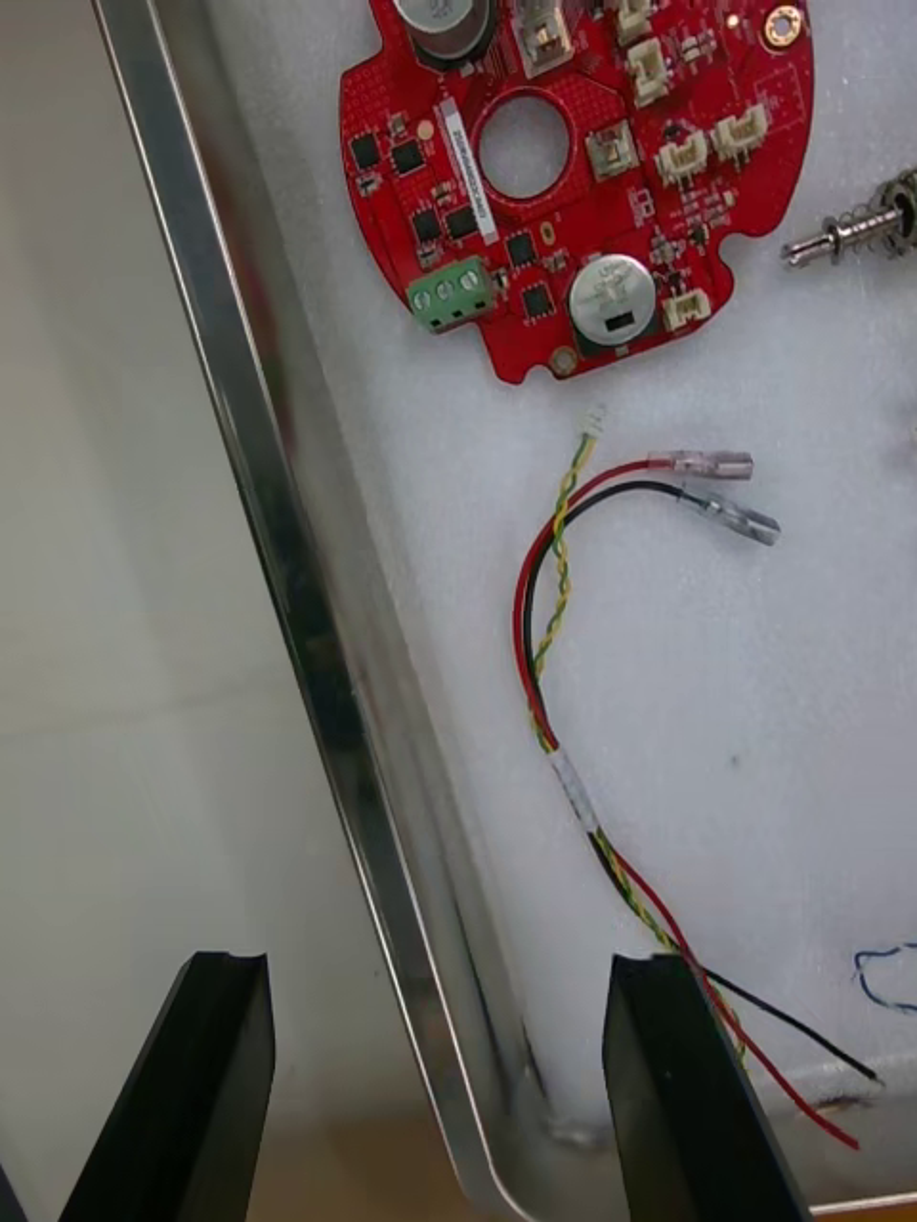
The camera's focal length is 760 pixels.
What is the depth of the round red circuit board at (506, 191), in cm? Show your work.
Real size ≈ 8.8 cm
Endpoints: (348, 191), (793, 191)
Size in the image = 793 − 348 = 445 px
Depth = focal length × real size / size in the image = 760 × 8.8 / 445 = 15.0 cm
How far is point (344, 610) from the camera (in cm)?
16.0
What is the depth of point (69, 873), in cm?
21.0
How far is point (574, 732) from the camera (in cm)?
18.6
